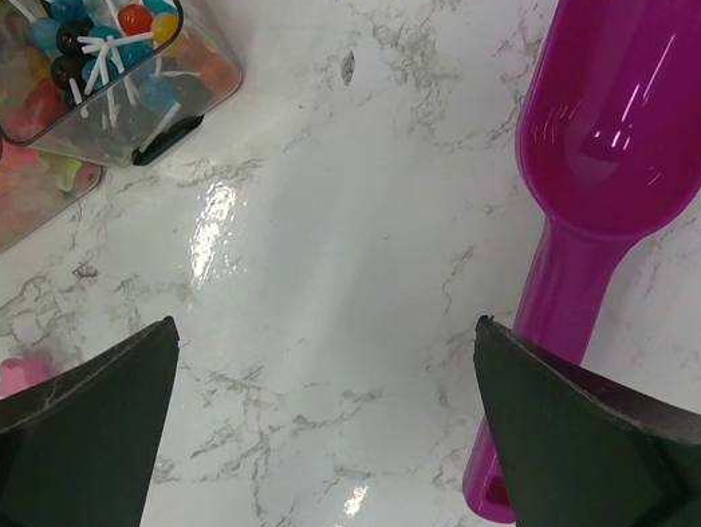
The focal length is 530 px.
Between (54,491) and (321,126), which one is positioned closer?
(54,491)

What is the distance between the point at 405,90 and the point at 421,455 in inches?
5.96

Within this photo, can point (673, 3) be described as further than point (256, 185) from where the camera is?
No

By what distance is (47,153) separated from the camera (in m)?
0.188

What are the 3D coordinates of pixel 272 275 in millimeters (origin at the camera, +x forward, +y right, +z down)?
(227, -34, 5)

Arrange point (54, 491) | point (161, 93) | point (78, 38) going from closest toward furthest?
point (54, 491)
point (161, 93)
point (78, 38)

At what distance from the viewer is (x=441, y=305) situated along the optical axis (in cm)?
21.7

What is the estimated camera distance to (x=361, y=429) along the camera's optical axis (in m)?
0.223

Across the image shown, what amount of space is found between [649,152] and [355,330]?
0.413ft

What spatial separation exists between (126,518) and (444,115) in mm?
178

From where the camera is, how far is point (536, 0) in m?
0.208

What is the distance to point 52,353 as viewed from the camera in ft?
0.800

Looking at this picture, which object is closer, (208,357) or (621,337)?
(621,337)

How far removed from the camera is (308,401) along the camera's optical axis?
0.226m

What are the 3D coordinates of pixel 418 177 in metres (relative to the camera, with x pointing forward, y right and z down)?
(0.217, 0.028, -0.035)

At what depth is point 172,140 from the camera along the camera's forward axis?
0.748 ft

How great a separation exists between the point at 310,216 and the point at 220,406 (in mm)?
94

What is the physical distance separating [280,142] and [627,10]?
134mm

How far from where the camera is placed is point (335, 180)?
0.222 meters

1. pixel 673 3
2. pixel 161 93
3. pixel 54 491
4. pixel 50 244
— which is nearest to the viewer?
pixel 54 491

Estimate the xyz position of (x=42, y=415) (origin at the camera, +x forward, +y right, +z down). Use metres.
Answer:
(0.081, -0.049, 0.024)

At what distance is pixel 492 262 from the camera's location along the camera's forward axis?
213mm

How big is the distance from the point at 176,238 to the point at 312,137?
0.249ft
